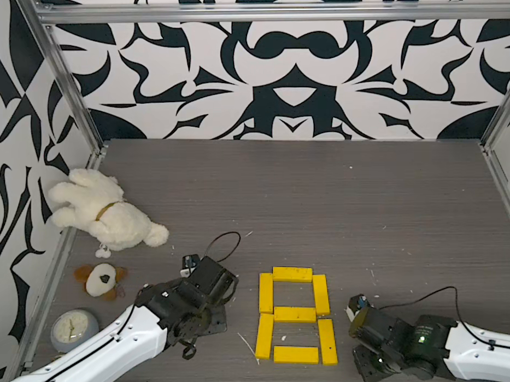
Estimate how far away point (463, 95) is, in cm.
114.8
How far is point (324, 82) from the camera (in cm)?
112.3
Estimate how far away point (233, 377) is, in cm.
82.8
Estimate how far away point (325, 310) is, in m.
0.90
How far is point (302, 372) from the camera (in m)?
0.83
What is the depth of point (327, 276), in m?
0.95
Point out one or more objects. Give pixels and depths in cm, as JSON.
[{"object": "small brown white plush toy", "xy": [101, 280], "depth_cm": 91.9}, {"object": "white plush teddy bear", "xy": [91, 200], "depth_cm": 96.9}]
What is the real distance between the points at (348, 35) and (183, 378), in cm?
85.7
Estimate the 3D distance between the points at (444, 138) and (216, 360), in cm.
91.5
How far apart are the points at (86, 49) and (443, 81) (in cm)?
92.9
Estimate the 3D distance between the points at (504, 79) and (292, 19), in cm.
60.0
